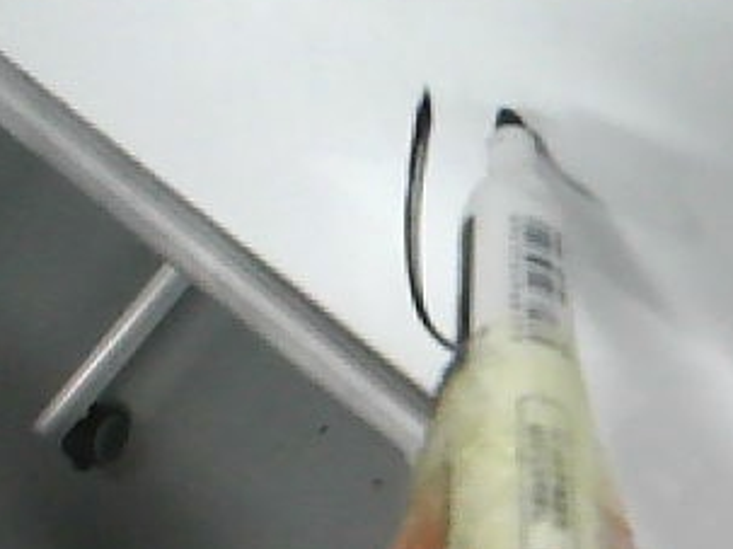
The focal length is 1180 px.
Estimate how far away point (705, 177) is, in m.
0.152
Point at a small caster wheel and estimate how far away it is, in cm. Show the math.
Pixel: (95, 441)
Opposite edges: (73, 465), (124, 410)
Size in pixels = √((124 - 73)² + (465 - 410)²) = 75 px
Real size ≈ 7.1 cm
Distance = focal length × real size / size in pixels = 1180 × 7.1 / 75 = 111.7 cm
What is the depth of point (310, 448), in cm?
112.8
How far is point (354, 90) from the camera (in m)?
0.191
